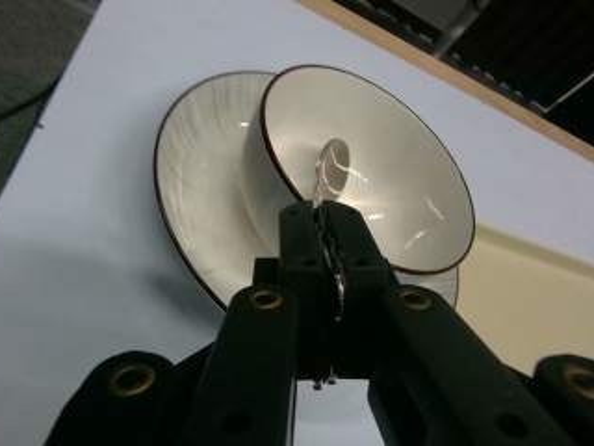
From where this photo was taken, how far away is the metal spoon at pixel (x=331, y=186) in m? Answer in JSON.
=> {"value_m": 0.207}
How far is the surface at (x=0, y=91) from where the picture was taken in m? Answer in JSON.
=> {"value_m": 0.844}
Give the depth of the surface at (x=130, y=303) relative to the camera. [m] Answer in JSON.
=> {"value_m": 0.164}
Estimate how far from the lens the surface at (x=335, y=394) is. [m] Answer in JSON.
=> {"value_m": 0.188}
From this vantage point, how far off is the surface at (x=15, y=292) in m? Answer in JSON.
=> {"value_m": 0.145}
In this picture, how far from the camera is the surface at (x=431, y=149) in m? Answer in JSON.
=> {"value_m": 0.217}
The surface at (x=60, y=337) or the surface at (x=368, y=201), farther from camera? Answer in JSON.
=> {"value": "surface at (x=368, y=201)"}
What's the distance between the surface at (x=60, y=337) and the metal spoon at pixel (x=331, y=186) in m? Answer in JSON.
=> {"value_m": 0.136}
